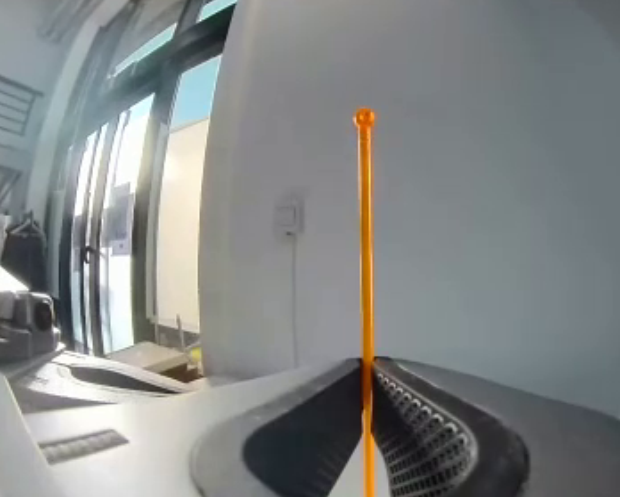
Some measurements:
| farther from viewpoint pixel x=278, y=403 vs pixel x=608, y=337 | pixel x=608, y=337 |
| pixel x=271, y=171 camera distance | 33.9in |
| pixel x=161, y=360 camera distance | 33.3in |
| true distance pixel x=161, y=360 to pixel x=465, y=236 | 39.1in |
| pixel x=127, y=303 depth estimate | 68.7in |
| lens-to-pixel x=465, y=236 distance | 22.7in |
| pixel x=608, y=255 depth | 15.7in |
